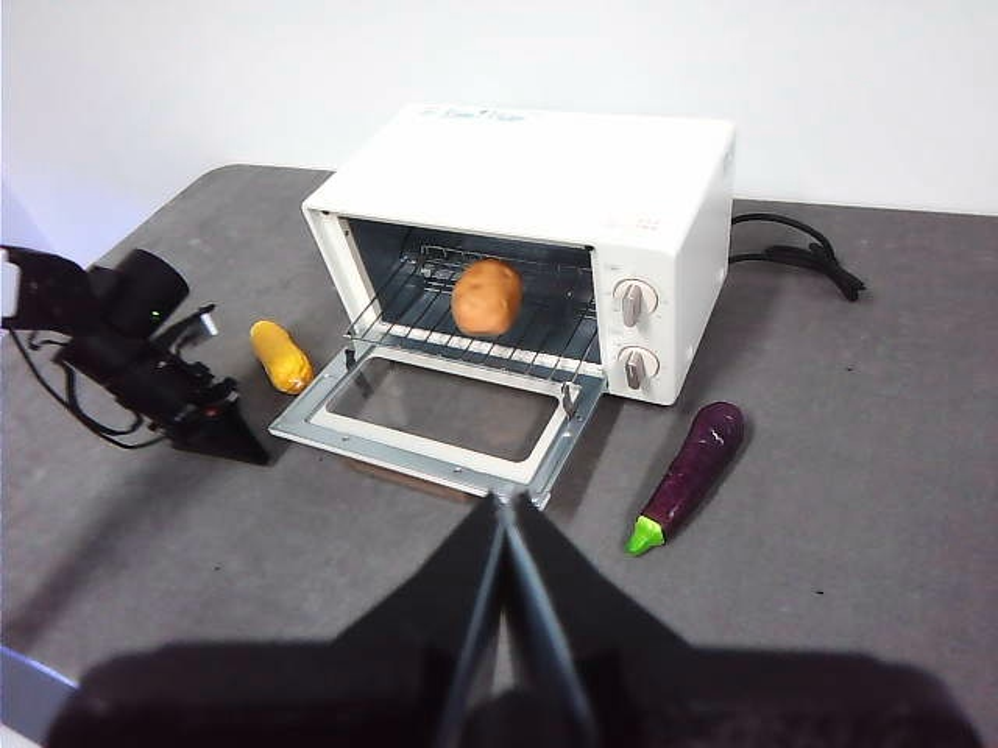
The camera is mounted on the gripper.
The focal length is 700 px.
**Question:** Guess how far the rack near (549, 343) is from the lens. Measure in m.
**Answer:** I'd say 0.687 metres.

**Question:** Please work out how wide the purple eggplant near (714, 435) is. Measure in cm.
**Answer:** 3.8 centimetres

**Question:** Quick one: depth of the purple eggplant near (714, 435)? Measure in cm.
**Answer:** Approximately 60.3 centimetres.

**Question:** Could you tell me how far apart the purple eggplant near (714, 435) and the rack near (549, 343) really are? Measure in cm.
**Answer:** 18.0 centimetres or so.

